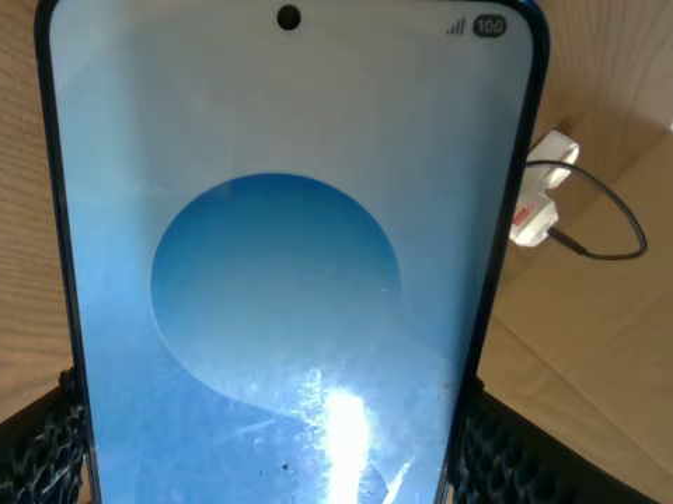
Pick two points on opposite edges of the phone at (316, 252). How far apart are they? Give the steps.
True size ≈ 7.6 cm
Edges: (62, 252), (502, 252)
Apparent size = 502 - 62 = 440 px
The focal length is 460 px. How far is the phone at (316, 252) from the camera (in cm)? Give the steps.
Depth = focal length · true size / apparent size = 460 · 7.6 / 440 = 7.9 cm
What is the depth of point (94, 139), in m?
0.074
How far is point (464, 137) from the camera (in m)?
0.071
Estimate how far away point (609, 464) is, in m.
0.715
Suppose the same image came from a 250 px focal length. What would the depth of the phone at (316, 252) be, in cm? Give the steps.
Depth = focal length · true size / apparent size = 250 · 7.6 / 440 = 4.3 cm
